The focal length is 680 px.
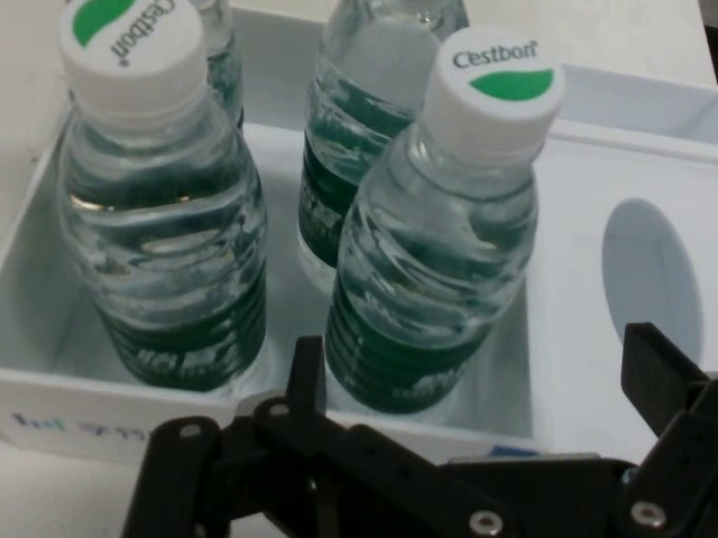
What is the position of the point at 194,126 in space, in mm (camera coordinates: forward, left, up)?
(167, 40, 35)

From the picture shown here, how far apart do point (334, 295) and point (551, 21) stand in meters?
0.33

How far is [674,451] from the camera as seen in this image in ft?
0.36

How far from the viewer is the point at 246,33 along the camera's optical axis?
1.092 feet

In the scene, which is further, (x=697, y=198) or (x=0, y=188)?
(x=0, y=188)

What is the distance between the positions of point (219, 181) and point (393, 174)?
4.7 cm

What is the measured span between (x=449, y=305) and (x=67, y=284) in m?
0.18

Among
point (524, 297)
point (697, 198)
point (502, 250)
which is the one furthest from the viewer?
point (697, 198)

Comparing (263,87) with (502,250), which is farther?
(263,87)

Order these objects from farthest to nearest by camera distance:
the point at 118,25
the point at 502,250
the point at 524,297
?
the point at 524,297
the point at 502,250
the point at 118,25

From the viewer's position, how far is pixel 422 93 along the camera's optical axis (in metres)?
0.21

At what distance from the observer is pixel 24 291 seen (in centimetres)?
25.5

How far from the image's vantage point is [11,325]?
24.8 cm

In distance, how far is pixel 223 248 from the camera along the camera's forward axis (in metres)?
0.20

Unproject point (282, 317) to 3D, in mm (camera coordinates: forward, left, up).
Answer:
(326, 37, -24)

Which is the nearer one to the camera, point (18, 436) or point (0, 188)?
point (18, 436)

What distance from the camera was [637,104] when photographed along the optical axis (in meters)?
0.34

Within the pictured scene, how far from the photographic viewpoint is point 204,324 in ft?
0.72

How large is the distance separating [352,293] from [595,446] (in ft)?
0.33

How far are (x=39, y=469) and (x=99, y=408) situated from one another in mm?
72

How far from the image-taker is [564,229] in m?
0.28

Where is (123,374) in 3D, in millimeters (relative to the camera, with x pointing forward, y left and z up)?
(287, 99, -45)
